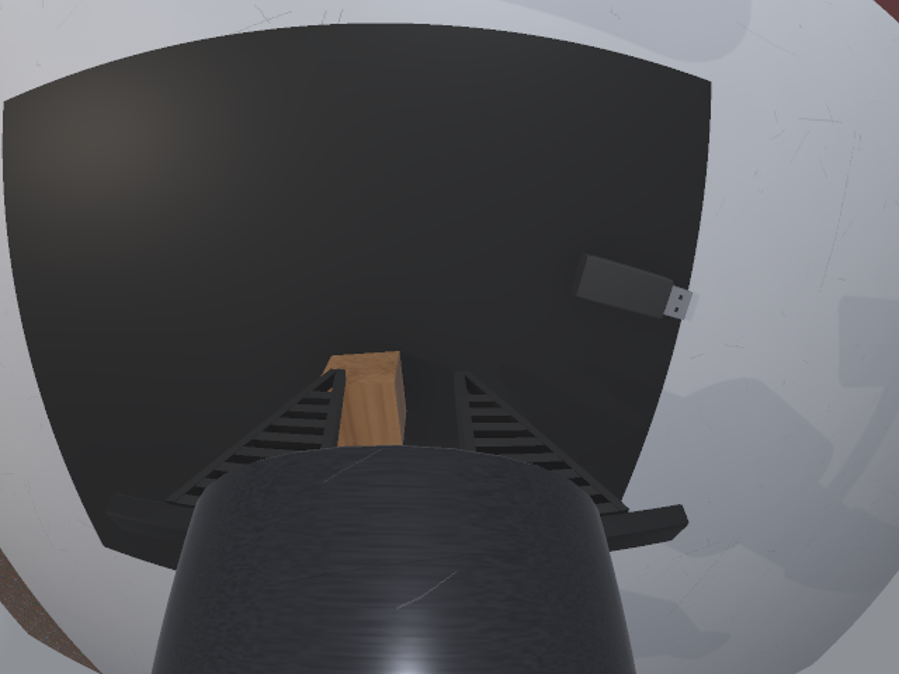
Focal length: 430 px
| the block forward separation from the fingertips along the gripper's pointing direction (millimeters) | 13 |
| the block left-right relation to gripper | left |
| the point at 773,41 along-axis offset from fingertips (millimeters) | 78 |
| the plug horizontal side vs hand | right |
